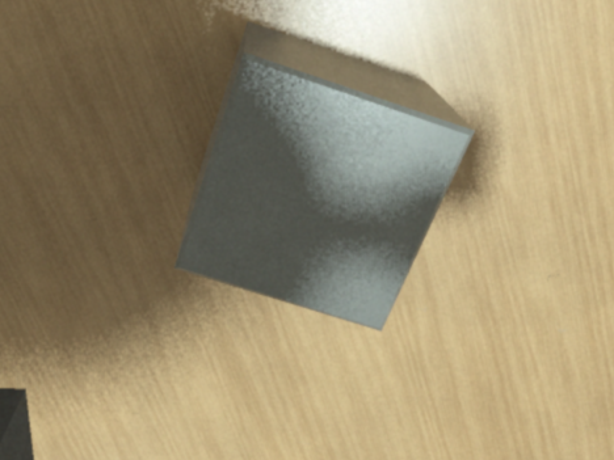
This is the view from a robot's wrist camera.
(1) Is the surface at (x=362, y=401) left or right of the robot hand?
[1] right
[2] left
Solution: [1] right
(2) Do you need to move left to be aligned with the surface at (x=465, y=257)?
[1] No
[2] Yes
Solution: [1] No
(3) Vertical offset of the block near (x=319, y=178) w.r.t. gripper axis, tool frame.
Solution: Up: 1.0 cm
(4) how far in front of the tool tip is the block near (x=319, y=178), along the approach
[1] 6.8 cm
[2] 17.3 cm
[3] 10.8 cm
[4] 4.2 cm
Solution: [1] 6.8 cm
